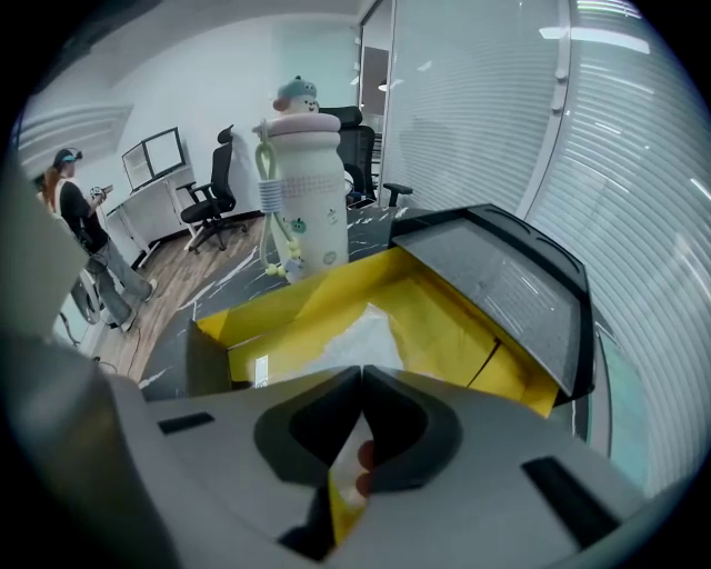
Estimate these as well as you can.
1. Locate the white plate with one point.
I'd need a view that shows the white plate, and this one doesn't.
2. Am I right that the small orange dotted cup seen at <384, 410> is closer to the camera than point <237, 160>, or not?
No small orange dotted cup in view, so I can't say.
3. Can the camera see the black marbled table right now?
Yes
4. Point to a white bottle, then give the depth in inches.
<301, 183>, 4.3 inches
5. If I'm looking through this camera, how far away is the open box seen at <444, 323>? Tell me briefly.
I'd estimate 6.1 inches.
